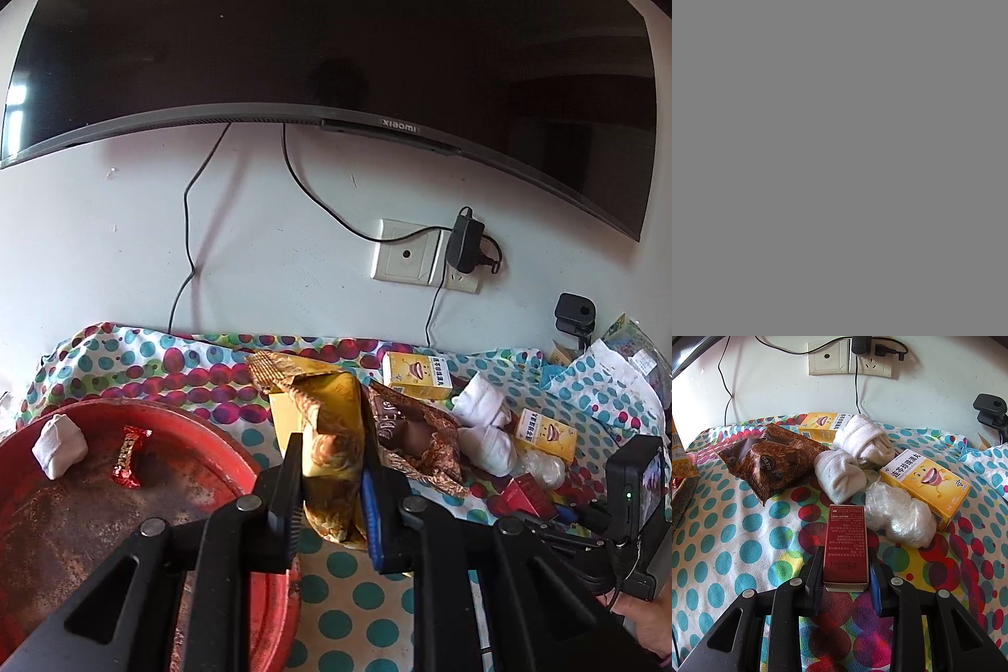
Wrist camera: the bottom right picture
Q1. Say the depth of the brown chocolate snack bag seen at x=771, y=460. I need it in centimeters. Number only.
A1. 14.2

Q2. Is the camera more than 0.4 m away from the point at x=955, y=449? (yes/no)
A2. No.

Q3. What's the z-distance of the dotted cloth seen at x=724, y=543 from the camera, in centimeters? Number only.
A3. 13.2

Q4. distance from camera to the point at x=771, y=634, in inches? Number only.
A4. 1.6

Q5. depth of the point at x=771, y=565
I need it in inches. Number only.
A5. 4.7

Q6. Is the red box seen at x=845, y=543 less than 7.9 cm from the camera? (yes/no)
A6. No.

